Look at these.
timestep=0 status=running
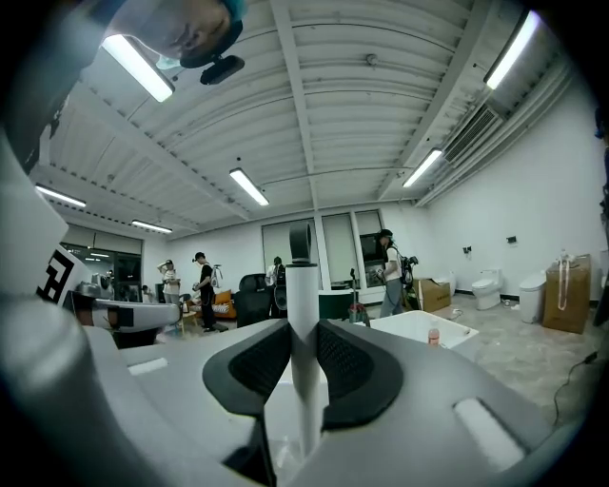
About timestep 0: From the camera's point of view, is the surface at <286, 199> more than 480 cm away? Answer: no
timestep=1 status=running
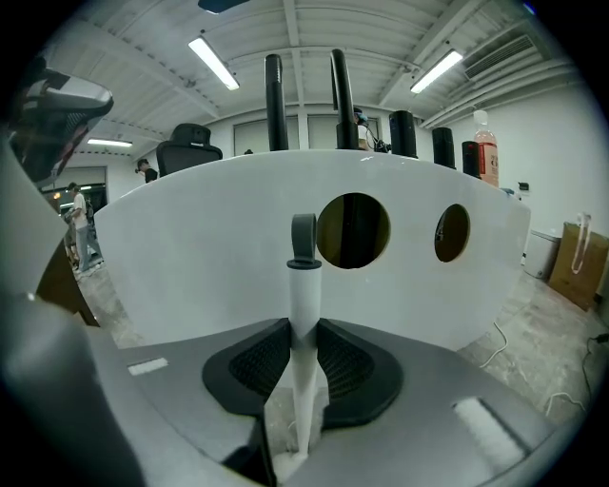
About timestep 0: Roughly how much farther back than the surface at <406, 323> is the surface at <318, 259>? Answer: around 264 cm
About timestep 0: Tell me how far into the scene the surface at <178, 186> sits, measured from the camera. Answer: around 203 cm
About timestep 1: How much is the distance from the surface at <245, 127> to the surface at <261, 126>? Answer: around 36 cm
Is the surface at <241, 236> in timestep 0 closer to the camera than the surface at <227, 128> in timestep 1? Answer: no
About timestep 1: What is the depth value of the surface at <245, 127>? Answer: around 260 cm
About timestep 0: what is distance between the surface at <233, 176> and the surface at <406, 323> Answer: around 263 cm
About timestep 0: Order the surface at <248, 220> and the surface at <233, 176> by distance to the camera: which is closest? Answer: the surface at <233, 176>
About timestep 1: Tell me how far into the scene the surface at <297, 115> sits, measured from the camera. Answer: around 247 cm
